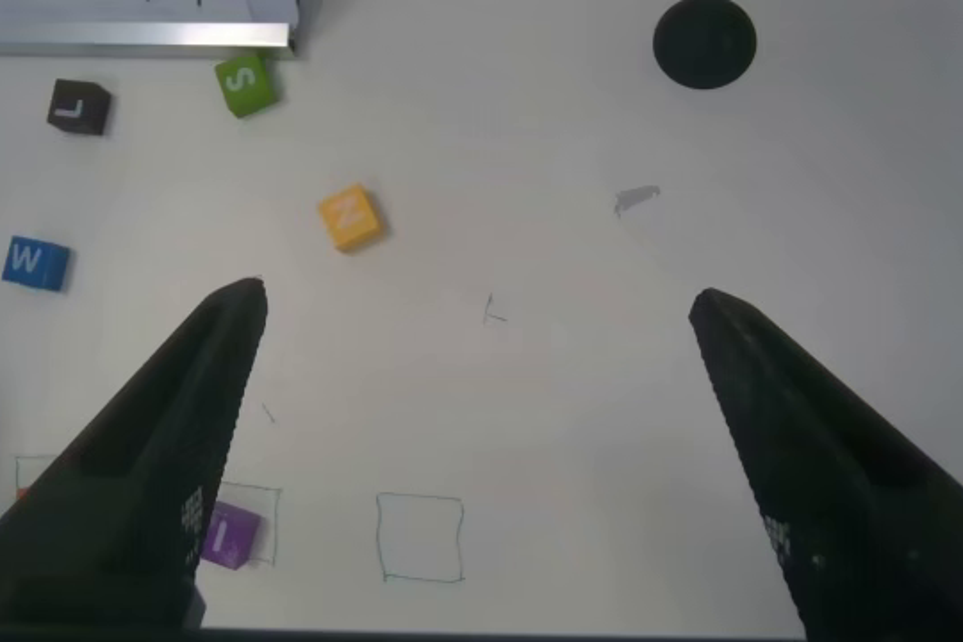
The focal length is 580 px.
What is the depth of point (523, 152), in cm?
34.8
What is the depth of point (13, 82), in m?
0.388
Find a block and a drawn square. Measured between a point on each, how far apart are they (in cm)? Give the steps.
Block: at (77, 107), depth ≈ 36.3 cm
Drawn square: at (419, 518), depth ≈ 33.4 cm
Offset across the image ≈ 33.0 cm
Depth offset = 36.3 − 33.4 = 2.9 cm
Total distance = √(offset across the image² + depth offset²) = √(33.0² + 2.9²) = 33.1 cm
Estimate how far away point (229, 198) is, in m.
0.364
